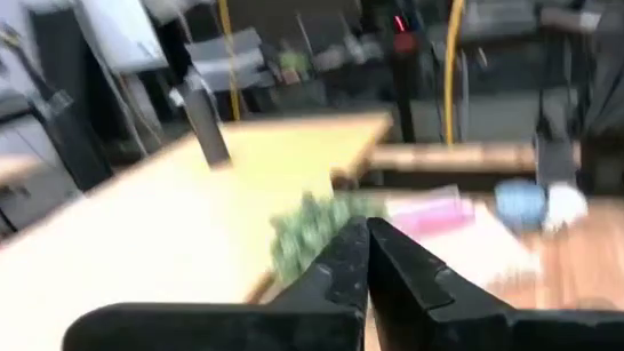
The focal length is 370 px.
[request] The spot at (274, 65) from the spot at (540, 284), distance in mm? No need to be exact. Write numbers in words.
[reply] two thousand one hundred ninety-seven millimetres
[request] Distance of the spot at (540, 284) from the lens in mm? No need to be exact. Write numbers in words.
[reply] four hundred four millimetres
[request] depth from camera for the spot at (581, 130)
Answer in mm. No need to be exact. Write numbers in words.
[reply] four hundred eighty-three millimetres
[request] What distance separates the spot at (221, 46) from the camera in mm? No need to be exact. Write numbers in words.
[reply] two thousand one hundred eighty-five millimetres
